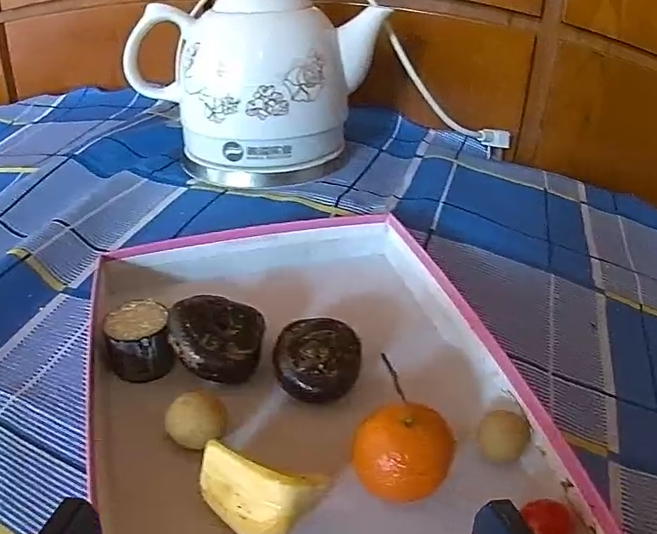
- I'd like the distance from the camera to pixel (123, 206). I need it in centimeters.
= 39.9
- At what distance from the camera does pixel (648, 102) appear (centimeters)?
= 47.5
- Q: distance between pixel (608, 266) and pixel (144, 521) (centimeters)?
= 38.0
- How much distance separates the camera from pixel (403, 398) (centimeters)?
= 24.2
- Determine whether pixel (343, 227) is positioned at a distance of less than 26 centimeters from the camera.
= No
